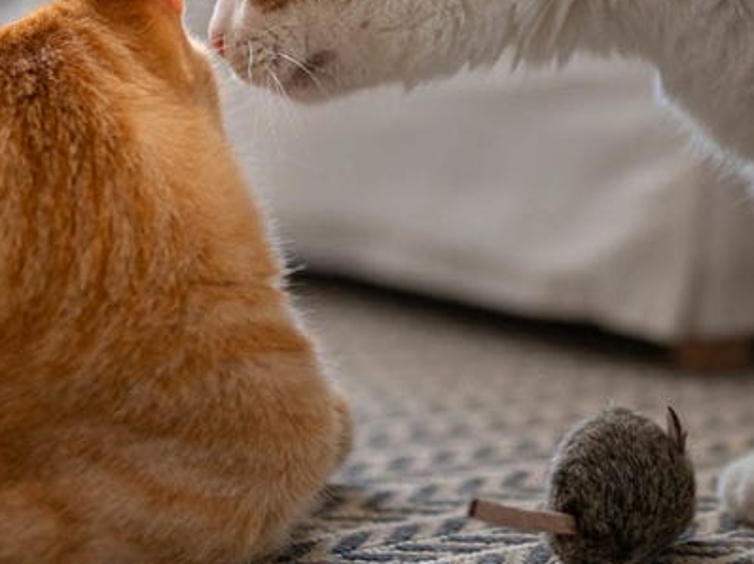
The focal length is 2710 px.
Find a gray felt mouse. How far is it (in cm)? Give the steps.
Location: (610, 493)
Endpoints: (474, 519), (688, 457)
Size in pixels = √((688 - 474)² + (519 - 457)²) = 223 px
Actual size ≈ 6.5 cm
Depth = focal length × actual size / size in pixels = 2710 × 6.5 / 223 = 79.0 cm
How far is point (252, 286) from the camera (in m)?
0.78
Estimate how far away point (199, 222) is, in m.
0.77
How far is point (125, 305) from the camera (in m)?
0.75
